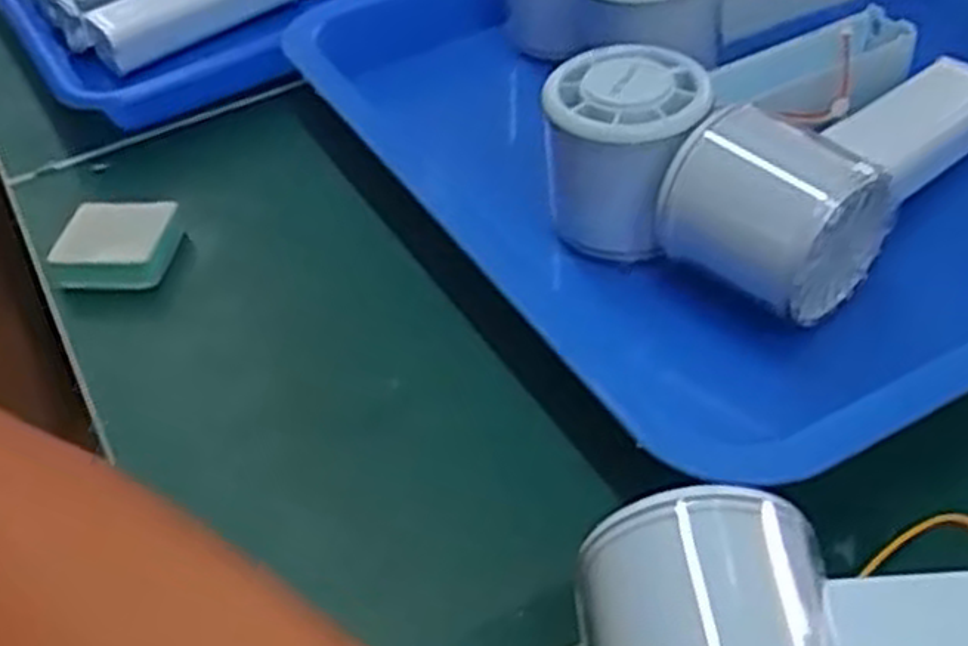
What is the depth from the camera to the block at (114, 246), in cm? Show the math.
Opposite edges: (50, 249), (180, 245)
True size across the line of sight ≈ 5.0 cm
Apparent size = √((180 − 50)² + (249 − 245)²) = 130 px
Focal length ≈ 1100 px
Distance from the camera = focal length × true size ÷ apparent size = 1100 × 5.0 ÷ 130 = 42.3 cm
